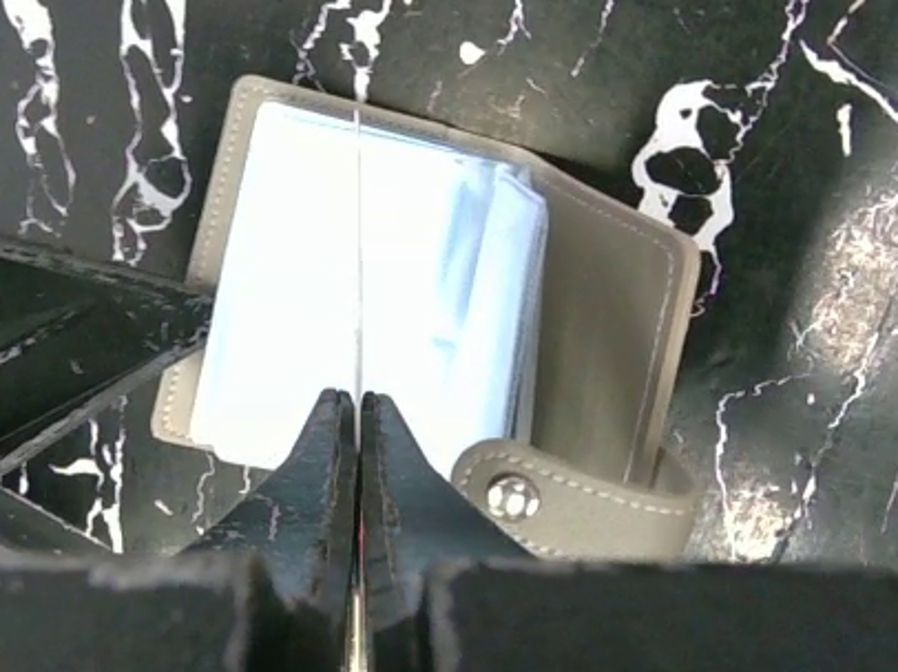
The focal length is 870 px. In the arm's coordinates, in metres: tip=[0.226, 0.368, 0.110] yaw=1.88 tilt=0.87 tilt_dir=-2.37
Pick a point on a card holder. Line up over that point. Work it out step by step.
Card holder: pixel (591, 295)
Where the gripper would land: (498, 354)
Error right in the picture ~ 0.020 m
Error up in the picture ~ 0.014 m
Picture right, in the arm's axes = (cos(yaw), sin(yaw)) = (cos(1.88), sin(1.88)) = (-0.304, 0.953)
Picture up, in the arm's axes = (-sin(yaw), cos(yaw)) = (-0.953, -0.304)
Move = error right * picture right + error up * picture up = 0.020 * (-0.304, 0.953) + 0.014 * (-0.953, -0.304) = (-0.019, 0.015) m
New position = tip + move = (0.226, 0.368) + (-0.019, 0.015) = (0.207, 0.383) m
Distance to move = sqrt((-0.019)**2 + 0.015**2) = 0.024 m
Lined up to begin with (within 0.02 m)? 0.024 >= 0.02, so no
